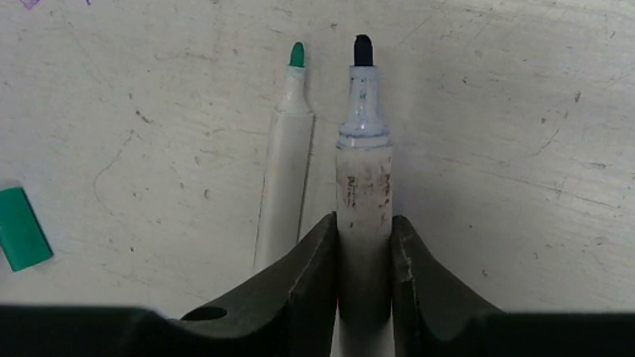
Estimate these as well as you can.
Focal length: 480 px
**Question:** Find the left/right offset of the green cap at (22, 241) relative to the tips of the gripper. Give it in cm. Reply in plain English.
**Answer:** It comes to 13.1cm left.

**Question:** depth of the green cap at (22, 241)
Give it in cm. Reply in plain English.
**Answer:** Its depth is about 17.9cm.

